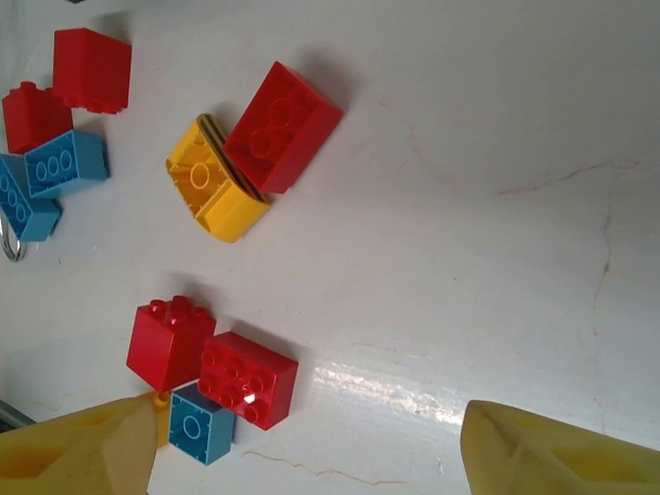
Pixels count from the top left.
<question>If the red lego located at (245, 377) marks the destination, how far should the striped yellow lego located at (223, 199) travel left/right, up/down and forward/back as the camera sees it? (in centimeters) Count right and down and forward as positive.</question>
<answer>(+1.0, +8.8, +0.3)</answer>
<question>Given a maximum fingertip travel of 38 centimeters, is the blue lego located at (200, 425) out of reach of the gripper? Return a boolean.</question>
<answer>false</answer>
